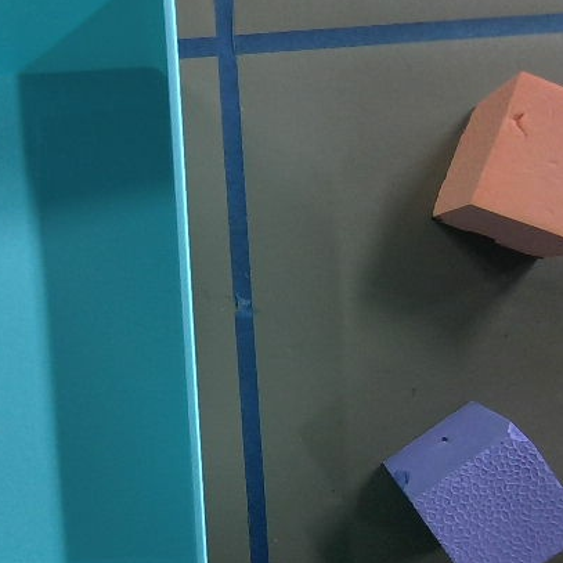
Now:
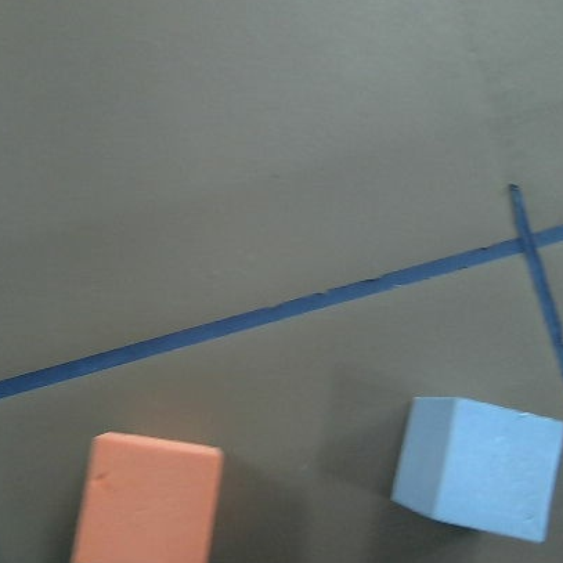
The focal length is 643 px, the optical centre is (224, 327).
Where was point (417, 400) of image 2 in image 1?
out of view
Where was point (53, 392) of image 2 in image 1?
[424, 49]
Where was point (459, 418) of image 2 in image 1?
out of view
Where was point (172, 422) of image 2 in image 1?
hidden
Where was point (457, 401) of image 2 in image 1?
out of view
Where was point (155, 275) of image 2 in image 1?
out of view
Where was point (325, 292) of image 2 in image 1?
out of view
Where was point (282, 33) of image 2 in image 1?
out of view
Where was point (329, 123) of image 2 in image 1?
out of view
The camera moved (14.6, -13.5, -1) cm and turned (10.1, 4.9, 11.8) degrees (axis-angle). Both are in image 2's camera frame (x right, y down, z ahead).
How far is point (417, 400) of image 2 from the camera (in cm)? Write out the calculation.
Same point in image 1: out of view, so can't triangulate
Depth by eye ≈ 38.0 cm
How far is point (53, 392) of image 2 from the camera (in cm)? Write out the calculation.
Same point in image 1: (424, 49)
Lens distortion: small
Without the rotation = (424, 49) rotated by (-10.1, -4.9, -11.8) degrees = (311, 152)
Disparity in x = 311 − 53 = 258 px
Pixels from centre = 311 − 224 = 87 px
Depth = (focal length × move right − pixels from centre × move ahead) / disparity = (643 × 14.6 − 87 × (-1)) / 258 = (9387.8 − (-87)) / 258 = 9474.8 / 258 = 36.7 cm
